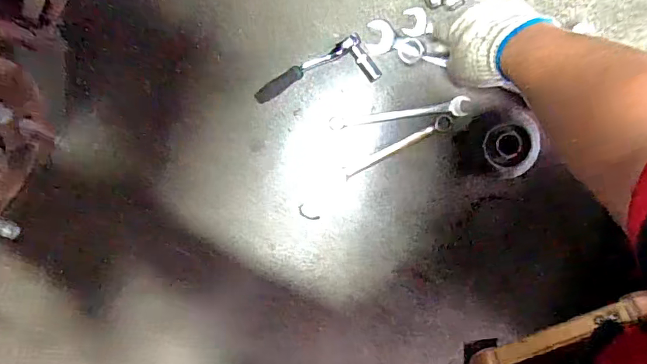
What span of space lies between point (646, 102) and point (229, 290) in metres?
0.58

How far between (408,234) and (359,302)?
0.12m

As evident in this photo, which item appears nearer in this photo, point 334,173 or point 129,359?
point 334,173

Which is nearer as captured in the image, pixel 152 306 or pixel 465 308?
pixel 465 308

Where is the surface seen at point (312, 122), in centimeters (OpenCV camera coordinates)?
(-1.4, -8.0, 61.6)

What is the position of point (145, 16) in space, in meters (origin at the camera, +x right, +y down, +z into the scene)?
(-0.231, -0.215, 0.600)

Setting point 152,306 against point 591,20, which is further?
point 152,306

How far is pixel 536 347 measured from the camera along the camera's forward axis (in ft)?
0.60

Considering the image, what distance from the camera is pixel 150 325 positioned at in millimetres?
702

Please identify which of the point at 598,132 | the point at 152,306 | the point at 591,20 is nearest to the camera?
the point at 598,132

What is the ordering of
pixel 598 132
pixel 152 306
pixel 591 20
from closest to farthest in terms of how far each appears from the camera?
pixel 598 132
pixel 591 20
pixel 152 306

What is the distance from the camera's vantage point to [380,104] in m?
0.60

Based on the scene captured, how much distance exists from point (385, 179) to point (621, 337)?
0.46 m

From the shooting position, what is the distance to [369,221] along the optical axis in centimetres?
62.4

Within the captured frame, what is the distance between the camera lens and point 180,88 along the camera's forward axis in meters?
0.63

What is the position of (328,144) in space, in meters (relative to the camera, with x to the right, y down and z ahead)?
(0.007, -0.050, 0.614)

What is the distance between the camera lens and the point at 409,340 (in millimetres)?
638

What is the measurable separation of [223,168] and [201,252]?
13.9 cm

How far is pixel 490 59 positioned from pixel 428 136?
6.22 inches

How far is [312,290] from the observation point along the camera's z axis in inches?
25.25

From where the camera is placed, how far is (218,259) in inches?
27.26

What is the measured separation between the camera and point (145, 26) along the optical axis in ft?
1.98

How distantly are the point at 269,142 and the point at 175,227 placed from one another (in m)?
0.19
